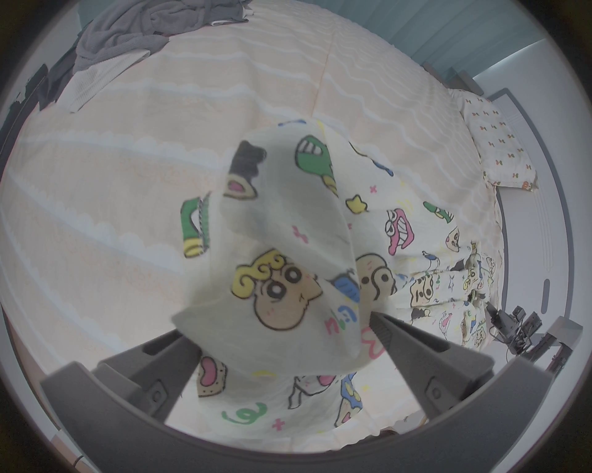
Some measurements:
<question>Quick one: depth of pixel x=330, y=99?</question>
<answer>15 centimetres</answer>
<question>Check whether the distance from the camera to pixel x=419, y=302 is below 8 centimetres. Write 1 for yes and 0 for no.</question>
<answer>0</answer>
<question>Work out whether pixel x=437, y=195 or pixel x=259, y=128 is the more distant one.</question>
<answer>Pixel x=437, y=195</answer>
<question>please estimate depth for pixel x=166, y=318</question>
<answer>8 centimetres</answer>
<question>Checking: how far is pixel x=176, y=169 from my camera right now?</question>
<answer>10 centimetres</answer>
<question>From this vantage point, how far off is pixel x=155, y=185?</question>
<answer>9 centimetres</answer>
